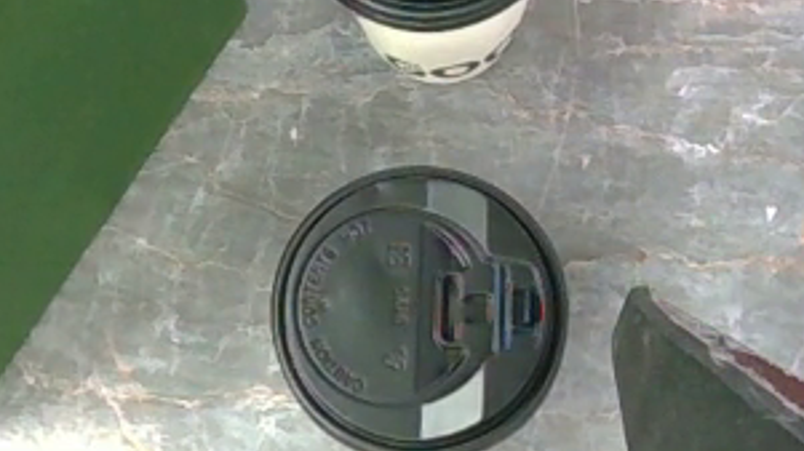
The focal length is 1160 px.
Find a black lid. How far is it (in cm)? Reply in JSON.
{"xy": [415, 297], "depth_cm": 34.2}
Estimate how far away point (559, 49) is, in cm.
47.3
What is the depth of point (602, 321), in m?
0.447
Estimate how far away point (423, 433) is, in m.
0.331
